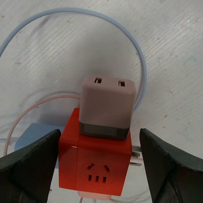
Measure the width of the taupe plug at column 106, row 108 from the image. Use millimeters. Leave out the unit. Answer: 41
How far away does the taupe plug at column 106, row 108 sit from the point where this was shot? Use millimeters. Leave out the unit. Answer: 126
